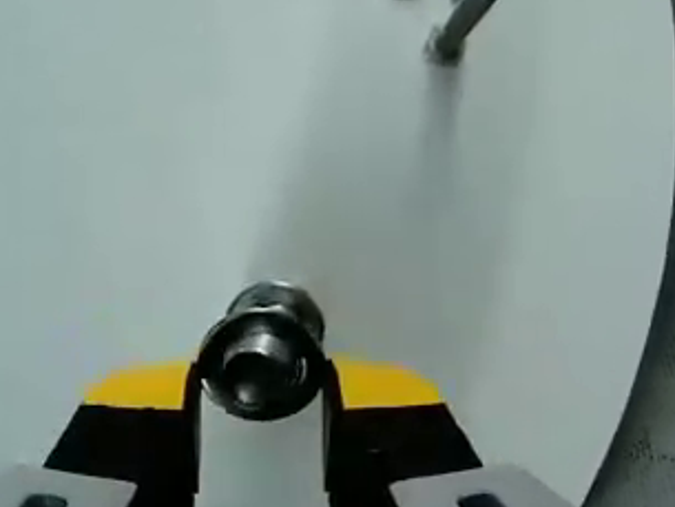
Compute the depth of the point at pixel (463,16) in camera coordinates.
Around 0.136 m.
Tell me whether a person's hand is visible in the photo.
No, no hand is visible.
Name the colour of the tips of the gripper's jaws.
The tips of the jaws are yellow.
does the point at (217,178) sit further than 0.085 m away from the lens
Yes.
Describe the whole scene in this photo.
A gripper with two jaws reaches in from the bottom of the view, with a shiny, dark metallic round part between its tips. Behind it is a pale, smooth surface with a curved edge on the right and soft shadows across it. A grey rod-like object comes in at the top.
